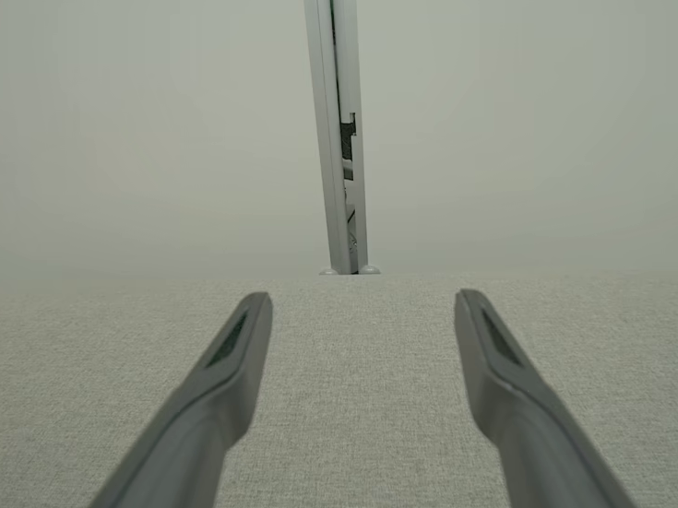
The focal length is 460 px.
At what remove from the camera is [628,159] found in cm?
68.3

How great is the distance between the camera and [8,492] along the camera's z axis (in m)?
0.247

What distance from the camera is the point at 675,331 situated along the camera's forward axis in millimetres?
356

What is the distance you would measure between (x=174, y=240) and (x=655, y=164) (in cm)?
79.3

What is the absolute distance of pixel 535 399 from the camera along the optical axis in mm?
74

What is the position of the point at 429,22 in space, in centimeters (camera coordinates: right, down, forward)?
(12.9, -33.2, 65.1)

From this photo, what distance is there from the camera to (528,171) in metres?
0.710

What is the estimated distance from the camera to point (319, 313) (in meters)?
0.408

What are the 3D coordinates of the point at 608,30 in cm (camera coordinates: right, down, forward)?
(37.9, -31.5, 62.3)

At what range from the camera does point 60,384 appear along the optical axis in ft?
1.085

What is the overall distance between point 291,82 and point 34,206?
1.635ft

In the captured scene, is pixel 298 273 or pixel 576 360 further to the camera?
pixel 298 273

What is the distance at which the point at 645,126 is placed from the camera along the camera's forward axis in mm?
662

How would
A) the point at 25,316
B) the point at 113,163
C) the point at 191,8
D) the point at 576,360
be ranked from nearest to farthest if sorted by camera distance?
the point at 576,360, the point at 25,316, the point at 191,8, the point at 113,163

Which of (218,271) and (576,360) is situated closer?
(576,360)

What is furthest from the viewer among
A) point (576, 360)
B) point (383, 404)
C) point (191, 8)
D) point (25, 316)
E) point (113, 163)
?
point (113, 163)

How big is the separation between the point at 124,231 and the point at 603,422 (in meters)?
0.771

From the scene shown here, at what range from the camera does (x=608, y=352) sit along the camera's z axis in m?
0.331

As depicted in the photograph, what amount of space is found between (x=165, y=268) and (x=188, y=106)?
0.945 feet

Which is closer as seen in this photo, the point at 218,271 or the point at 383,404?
the point at 383,404

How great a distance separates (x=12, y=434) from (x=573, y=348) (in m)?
0.390

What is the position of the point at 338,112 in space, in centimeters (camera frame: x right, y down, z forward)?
(-0.1, -22.3, 71.8)

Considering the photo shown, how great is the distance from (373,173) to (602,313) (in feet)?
1.443
